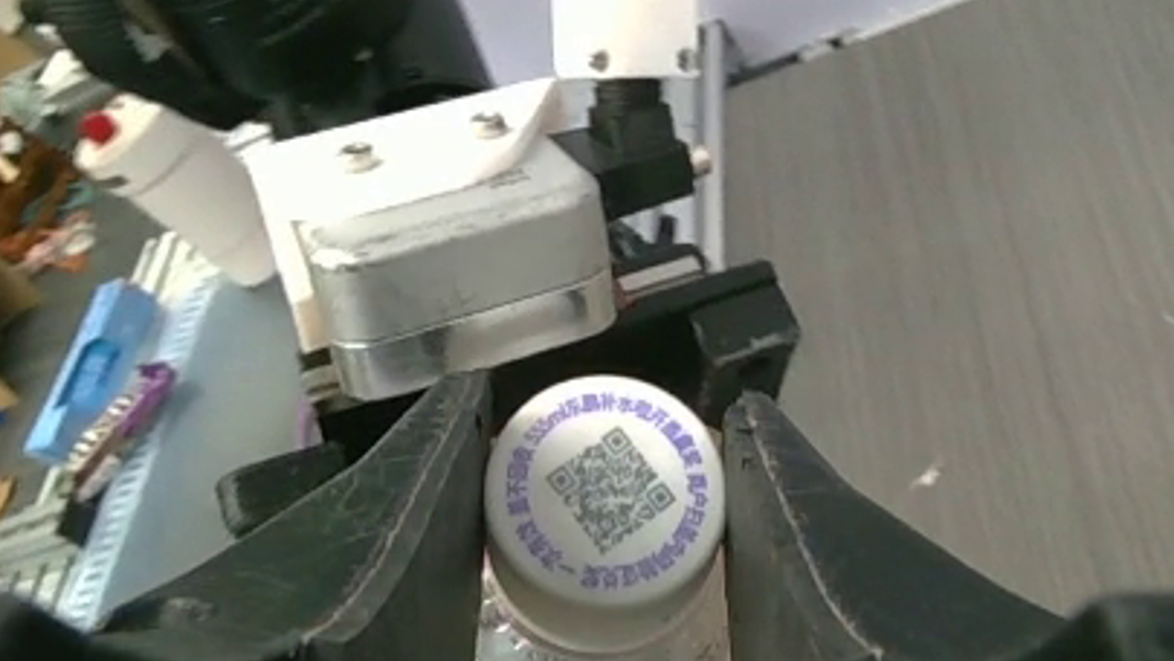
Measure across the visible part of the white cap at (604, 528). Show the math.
Real span ~ 3.2 cm
Edges: (604, 378), (604, 647)
Apparent span = 647 - 378 = 269 px
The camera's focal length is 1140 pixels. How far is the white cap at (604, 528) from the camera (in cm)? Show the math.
Depth = focal length * real span / apparent span = 1140 * 3.2 / 269 = 13.6 cm
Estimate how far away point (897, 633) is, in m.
0.069
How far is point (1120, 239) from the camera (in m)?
0.530
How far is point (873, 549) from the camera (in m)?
0.089
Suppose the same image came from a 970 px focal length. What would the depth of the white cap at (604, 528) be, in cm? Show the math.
Depth = focal length * real span / apparent span = 970 * 3.2 / 269 = 11.5 cm
